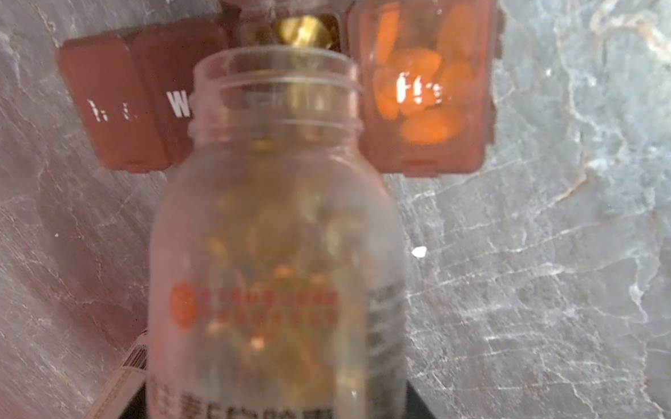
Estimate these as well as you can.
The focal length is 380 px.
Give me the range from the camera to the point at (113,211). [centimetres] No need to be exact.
~17 cm.
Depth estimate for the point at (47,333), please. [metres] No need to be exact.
~0.25 m.
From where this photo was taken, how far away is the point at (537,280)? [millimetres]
~137 mm.
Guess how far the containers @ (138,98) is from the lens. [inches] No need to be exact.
~4 in.
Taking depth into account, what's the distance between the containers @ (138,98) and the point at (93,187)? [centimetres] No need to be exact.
~8 cm.
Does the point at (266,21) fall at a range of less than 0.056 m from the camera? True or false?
False.
